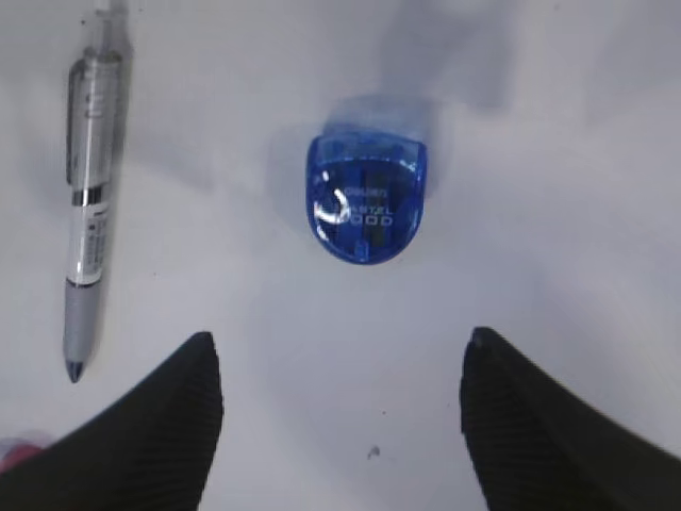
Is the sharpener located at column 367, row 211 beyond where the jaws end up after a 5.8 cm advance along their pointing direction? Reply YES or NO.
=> NO
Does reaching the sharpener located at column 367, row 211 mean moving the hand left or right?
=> right
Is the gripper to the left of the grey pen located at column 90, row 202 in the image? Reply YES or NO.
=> NO
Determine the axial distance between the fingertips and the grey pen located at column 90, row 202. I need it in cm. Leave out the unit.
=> 6.9
